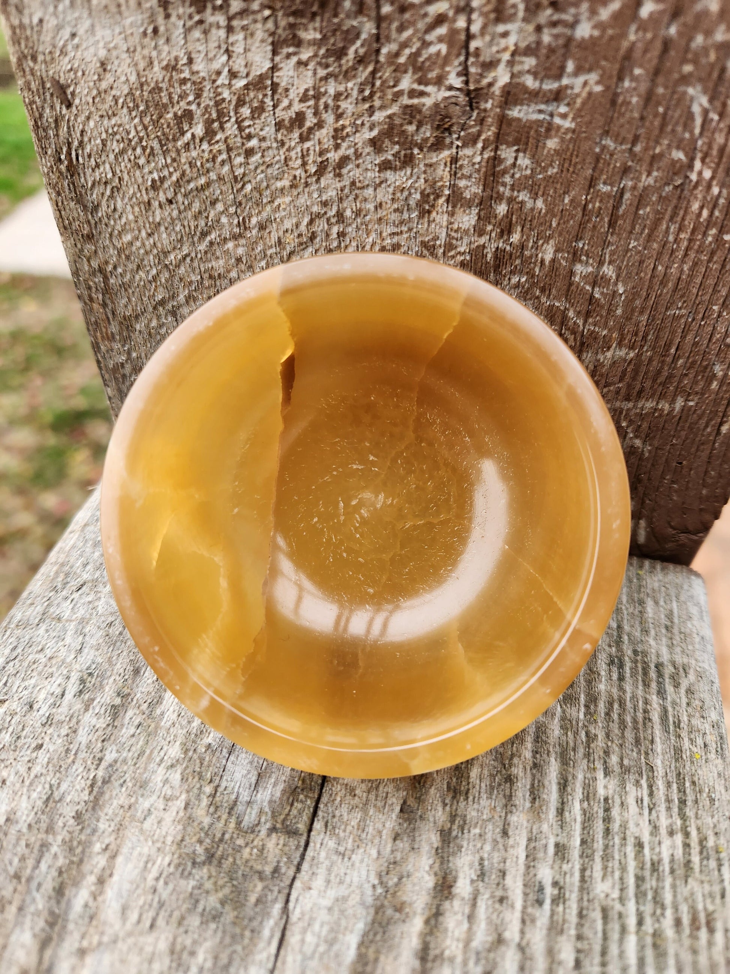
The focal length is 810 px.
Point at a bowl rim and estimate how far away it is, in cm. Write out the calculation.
Pixel: (595, 583)
Edge pixels: (100, 505), (626, 539)
Span in pixels = √((626 − 100)² + (539 − 505)²) = 527 px
Actual span ≈ 9.7 cm
Depth = focal length × actual span / span in pixels = 810 × 9.7 / 527 = 14.9 cm
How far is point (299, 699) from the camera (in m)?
0.158
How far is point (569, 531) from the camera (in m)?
0.154
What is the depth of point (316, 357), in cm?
16.4
